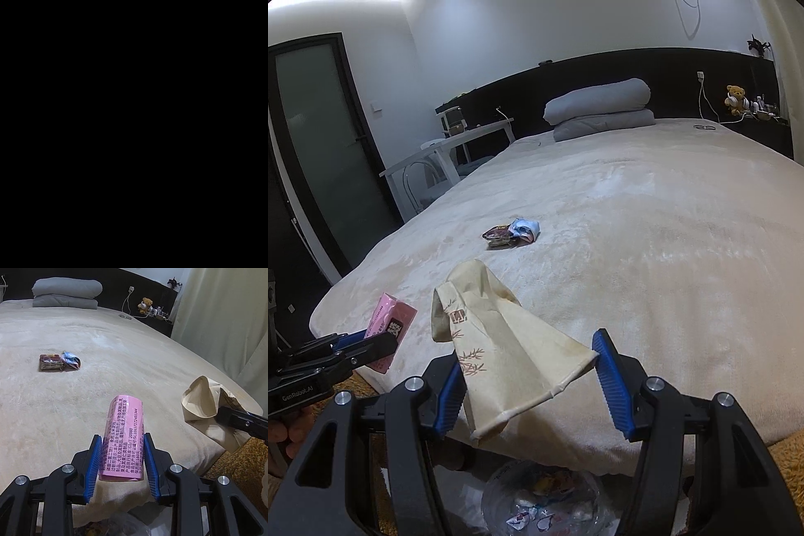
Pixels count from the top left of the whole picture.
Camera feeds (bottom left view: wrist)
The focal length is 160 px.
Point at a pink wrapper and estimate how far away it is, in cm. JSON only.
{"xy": [124, 440], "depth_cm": 10.2}
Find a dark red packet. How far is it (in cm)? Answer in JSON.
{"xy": [50, 362], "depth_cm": 31.4}
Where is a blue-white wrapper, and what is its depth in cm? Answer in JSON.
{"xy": [70, 359], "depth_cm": 33.7}
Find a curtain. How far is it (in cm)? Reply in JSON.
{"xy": [238, 305], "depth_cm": 103.5}
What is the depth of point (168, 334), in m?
2.106
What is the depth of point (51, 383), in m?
0.296
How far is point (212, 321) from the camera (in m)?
1.362
